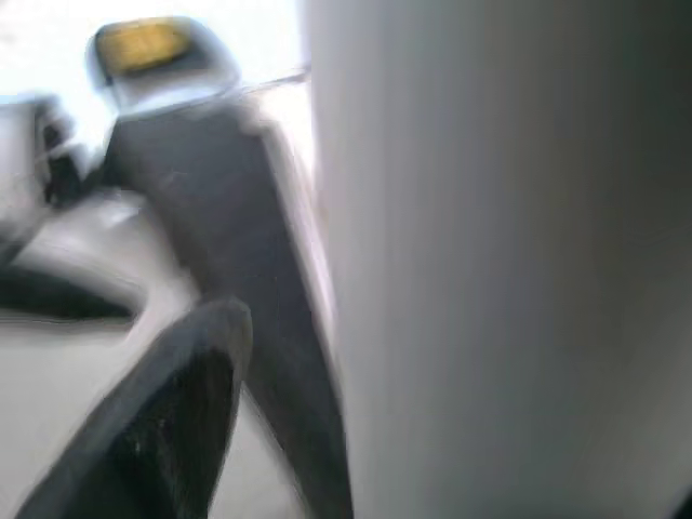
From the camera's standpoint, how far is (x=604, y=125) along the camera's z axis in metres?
0.062

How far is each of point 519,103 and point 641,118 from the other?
0.022m

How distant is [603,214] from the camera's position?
0.209 feet

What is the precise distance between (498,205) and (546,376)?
0.093 feet

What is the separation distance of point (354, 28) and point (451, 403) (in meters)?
0.070

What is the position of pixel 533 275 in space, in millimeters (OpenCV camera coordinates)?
(28, 3, 66)

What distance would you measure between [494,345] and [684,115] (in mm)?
35

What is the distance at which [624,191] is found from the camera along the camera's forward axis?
0.202ft

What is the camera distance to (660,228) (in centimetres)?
6.4

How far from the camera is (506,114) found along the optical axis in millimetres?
67

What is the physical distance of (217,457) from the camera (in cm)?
7.6

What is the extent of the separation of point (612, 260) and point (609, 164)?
0.044 feet

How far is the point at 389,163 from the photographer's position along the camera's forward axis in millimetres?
85

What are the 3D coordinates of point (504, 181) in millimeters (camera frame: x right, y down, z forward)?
(26, -12, 71)

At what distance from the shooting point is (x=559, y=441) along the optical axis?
0.211ft

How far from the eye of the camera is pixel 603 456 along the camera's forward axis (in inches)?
2.51

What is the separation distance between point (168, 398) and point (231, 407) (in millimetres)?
22

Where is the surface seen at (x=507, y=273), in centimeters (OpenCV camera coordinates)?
(2.8, 0.3, 7.7)

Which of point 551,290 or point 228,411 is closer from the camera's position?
point 551,290
